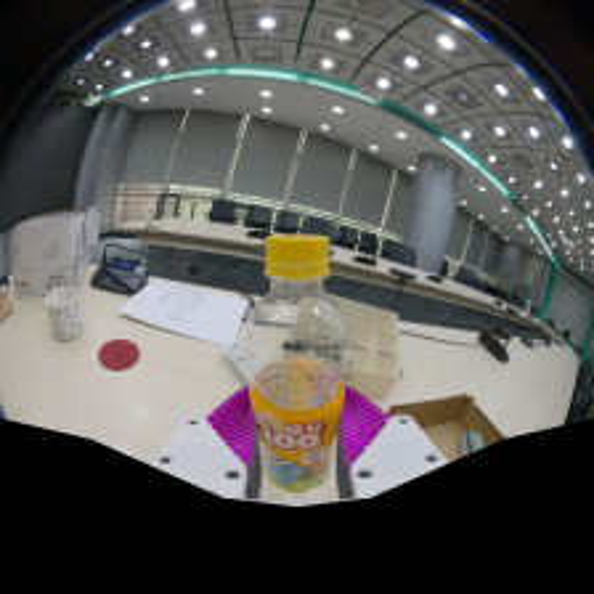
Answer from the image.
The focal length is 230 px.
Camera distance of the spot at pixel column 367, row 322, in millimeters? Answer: 511 millimeters
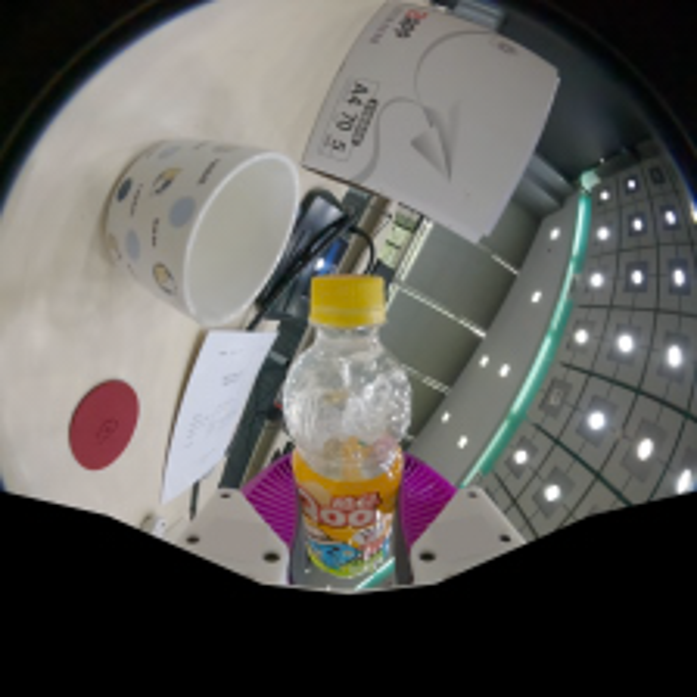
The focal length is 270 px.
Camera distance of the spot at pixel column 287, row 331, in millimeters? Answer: 1736 millimeters
